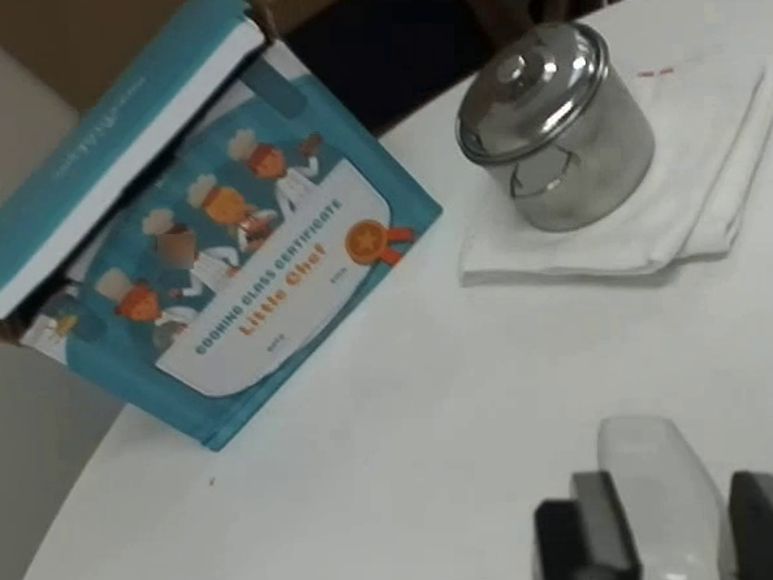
(1) Was the camera aimed too far left to have the shiny metal pot at (551, 121) centred?
Solution: yes
(2) Is it false that the blue box at (220, 212) sits right of the photo's centre?
Solution: yes
(3) Would the shiny metal pot at (551, 121) fit inside a box that only just holds the blue box at (220, 212)?
Solution: yes
